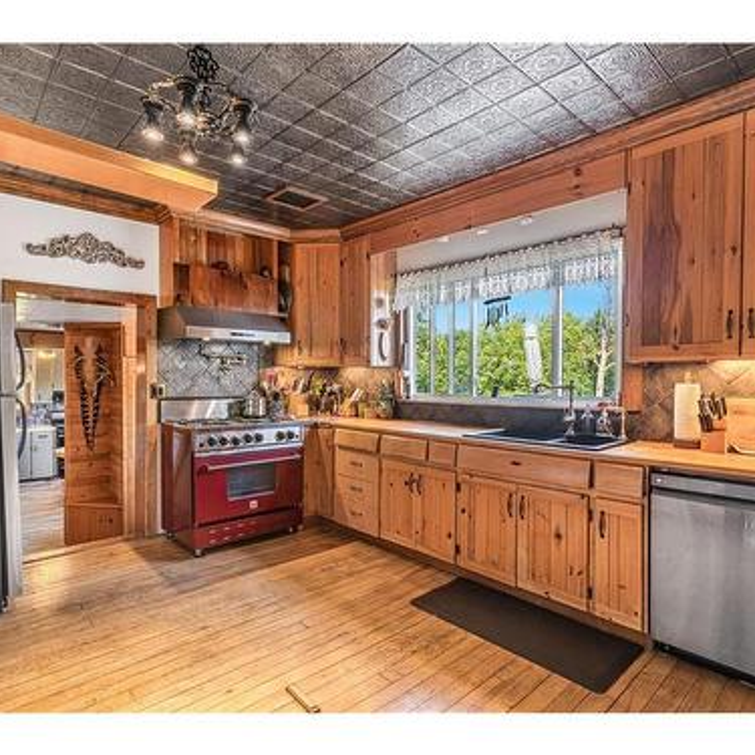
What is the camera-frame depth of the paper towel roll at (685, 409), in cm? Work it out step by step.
Opposite edges: (687, 382), (686, 443)
Real span across the line of sight ≈ 32.3 cm
Span in pixels = √((687 - 686)² + (443 - 382)²) = 61 px
Focal length ≈ 460 px
Depth = focal length · real span / span in pixels = 460 · 32.3 / 61 = 243.6 cm
